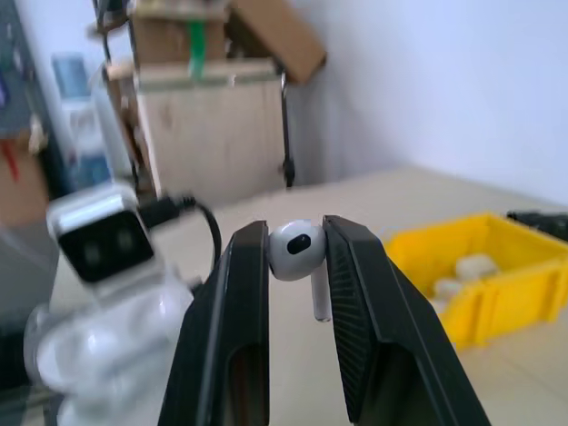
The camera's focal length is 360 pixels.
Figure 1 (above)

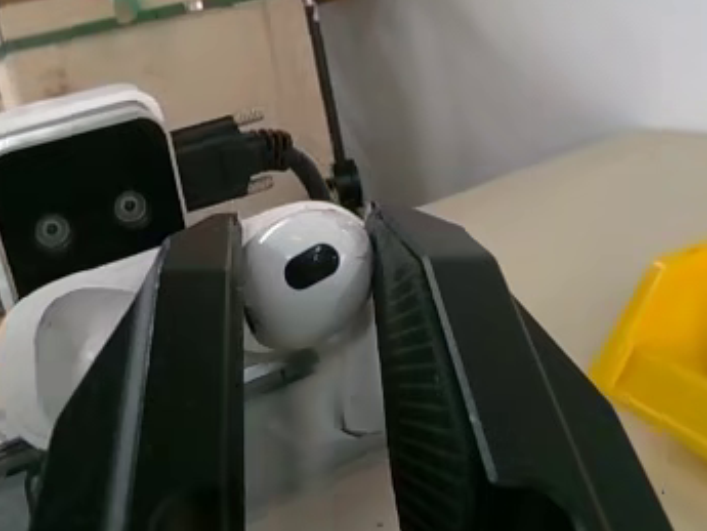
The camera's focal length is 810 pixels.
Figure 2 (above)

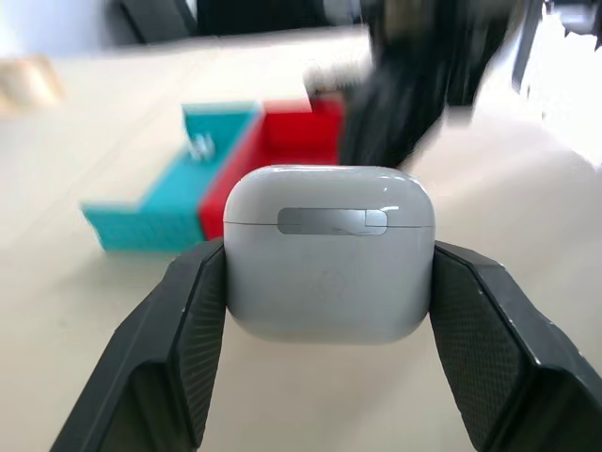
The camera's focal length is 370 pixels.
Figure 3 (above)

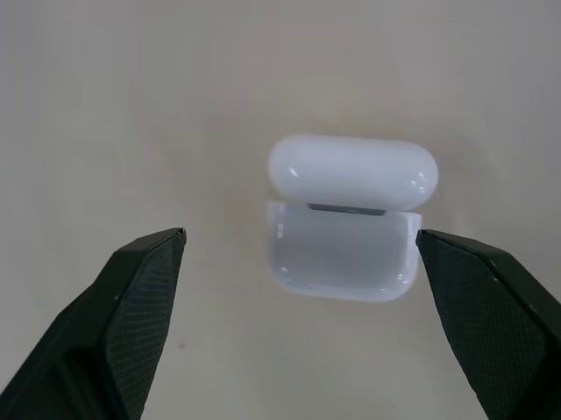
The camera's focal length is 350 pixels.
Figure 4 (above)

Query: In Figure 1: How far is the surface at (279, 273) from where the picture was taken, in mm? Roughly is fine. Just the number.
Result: 96
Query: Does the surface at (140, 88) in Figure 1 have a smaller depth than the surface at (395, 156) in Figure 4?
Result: No.
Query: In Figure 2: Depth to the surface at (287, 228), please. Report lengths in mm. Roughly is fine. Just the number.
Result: 95
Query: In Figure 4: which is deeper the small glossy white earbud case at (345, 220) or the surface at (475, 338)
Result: small glossy white earbud case at (345, 220)
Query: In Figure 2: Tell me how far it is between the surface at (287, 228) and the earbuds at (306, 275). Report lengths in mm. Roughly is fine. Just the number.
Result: 6
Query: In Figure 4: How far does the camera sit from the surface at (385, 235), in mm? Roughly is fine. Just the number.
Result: 100
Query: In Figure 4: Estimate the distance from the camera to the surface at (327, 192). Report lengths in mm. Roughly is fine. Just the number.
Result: 97
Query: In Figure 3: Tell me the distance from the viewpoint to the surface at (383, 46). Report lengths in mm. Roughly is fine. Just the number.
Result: 154
